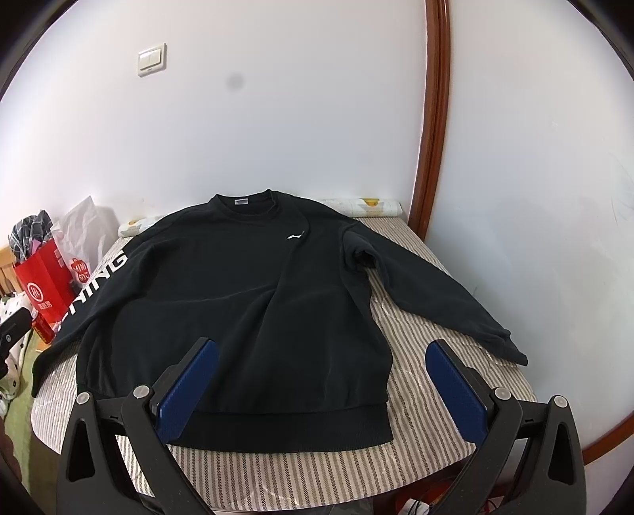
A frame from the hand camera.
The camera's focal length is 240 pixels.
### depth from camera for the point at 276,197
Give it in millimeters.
approximately 640 mm

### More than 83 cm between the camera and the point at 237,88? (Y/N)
N

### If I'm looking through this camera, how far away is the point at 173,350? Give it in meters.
approximately 0.290 m

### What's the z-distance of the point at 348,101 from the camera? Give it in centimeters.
approximately 54.0 cm

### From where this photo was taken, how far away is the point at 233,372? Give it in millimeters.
approximately 276 mm

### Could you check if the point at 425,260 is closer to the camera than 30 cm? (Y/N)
N

